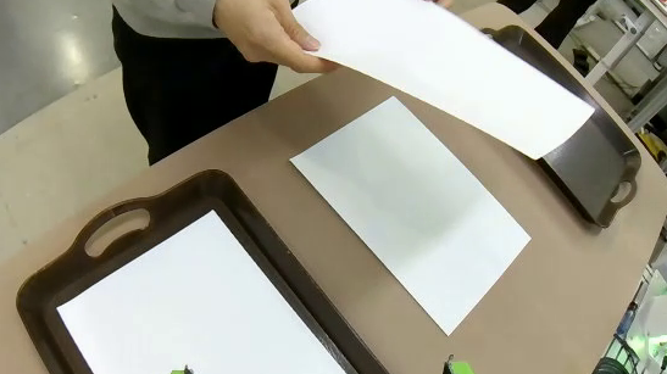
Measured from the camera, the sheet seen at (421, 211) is 22.3 inches away.
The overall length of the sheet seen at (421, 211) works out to 11.5 inches.
